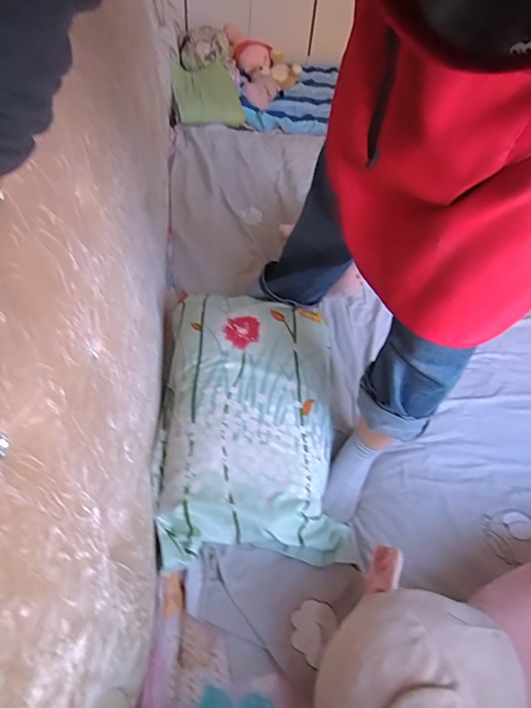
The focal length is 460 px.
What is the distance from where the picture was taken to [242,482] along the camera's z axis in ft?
2.54

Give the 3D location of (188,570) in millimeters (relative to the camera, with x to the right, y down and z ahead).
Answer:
(-122, 344, 730)

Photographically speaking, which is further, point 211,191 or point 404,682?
point 211,191

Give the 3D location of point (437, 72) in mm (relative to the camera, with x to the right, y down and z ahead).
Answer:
(161, -263, 429)

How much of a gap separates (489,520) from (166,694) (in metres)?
0.63

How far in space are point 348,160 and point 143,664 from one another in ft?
2.35

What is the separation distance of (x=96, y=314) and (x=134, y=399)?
0.535ft

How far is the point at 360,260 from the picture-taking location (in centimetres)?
68.0

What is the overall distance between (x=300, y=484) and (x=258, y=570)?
0.514 feet

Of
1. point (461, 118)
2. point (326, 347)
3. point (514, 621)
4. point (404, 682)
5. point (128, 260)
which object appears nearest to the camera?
point (461, 118)

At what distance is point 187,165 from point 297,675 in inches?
58.47

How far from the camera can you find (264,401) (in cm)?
86.4

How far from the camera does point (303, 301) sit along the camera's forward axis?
1.05m

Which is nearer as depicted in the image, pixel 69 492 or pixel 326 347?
pixel 69 492

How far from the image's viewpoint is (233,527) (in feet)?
2.46

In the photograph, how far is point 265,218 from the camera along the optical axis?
1471 mm

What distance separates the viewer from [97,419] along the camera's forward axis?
562 millimetres

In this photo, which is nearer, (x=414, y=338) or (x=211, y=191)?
(x=414, y=338)

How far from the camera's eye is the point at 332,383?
102.0 centimetres

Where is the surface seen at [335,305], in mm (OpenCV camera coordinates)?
(183, -127, 1197)

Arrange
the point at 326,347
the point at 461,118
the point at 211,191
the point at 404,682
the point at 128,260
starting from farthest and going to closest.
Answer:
the point at 211,191, the point at 326,347, the point at 128,260, the point at 404,682, the point at 461,118

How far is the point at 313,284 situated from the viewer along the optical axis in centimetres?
100.0

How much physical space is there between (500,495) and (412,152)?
2.364 feet
